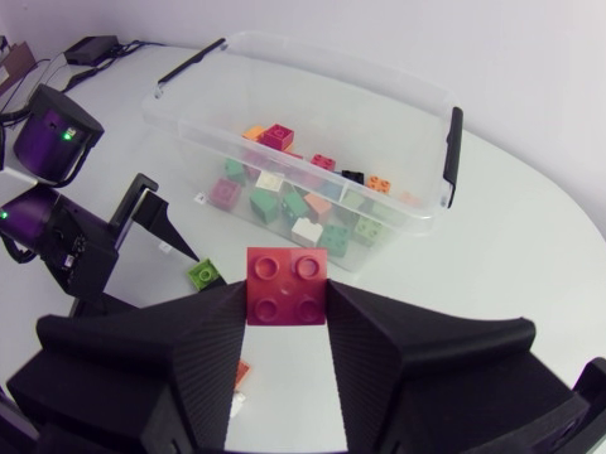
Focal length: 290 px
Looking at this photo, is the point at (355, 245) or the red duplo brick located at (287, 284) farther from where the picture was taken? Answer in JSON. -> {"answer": "point at (355, 245)"}
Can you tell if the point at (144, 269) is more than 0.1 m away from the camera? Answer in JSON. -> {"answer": true}
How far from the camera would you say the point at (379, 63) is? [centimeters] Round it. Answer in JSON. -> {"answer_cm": 27}
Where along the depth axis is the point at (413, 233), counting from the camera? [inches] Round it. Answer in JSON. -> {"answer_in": 7}
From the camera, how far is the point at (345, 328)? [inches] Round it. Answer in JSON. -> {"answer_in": 3}
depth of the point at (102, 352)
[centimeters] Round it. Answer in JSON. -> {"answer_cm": 4}
